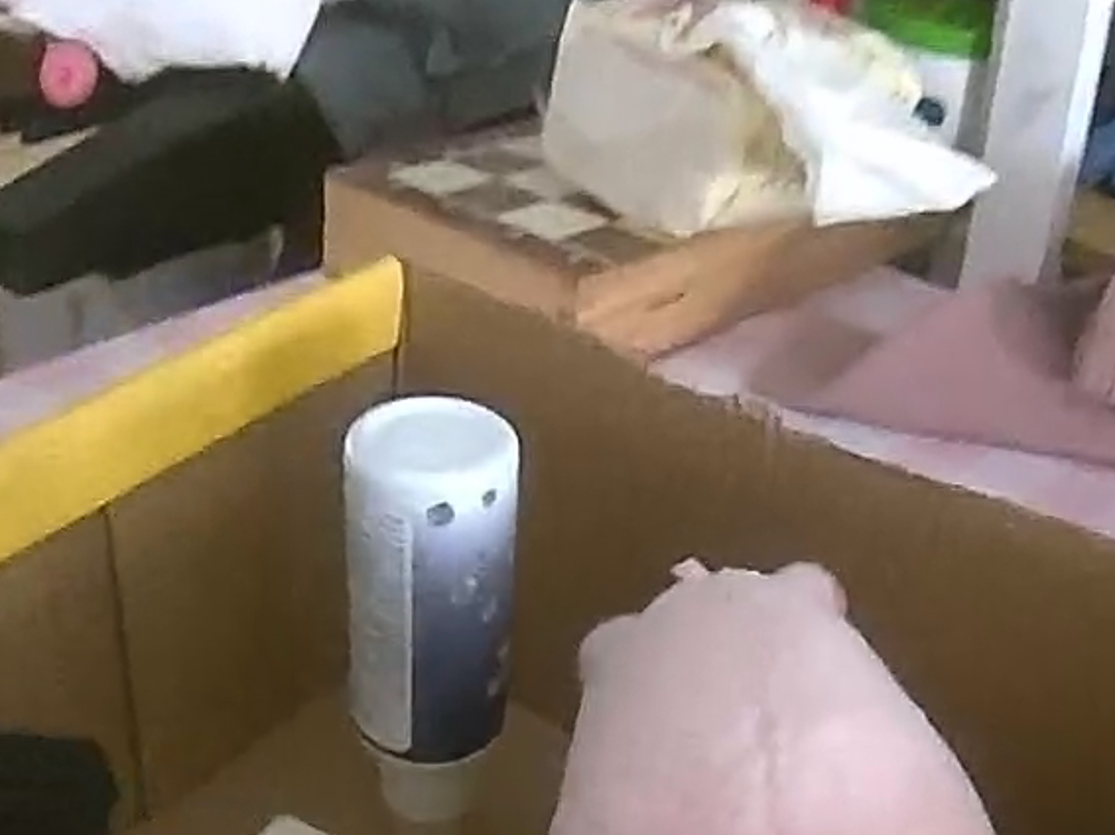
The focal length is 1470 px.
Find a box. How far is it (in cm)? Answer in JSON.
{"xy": [485, 219], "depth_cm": 54.7}
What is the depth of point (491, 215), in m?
0.55
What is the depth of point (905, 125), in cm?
51.8
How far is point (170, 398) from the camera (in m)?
0.29
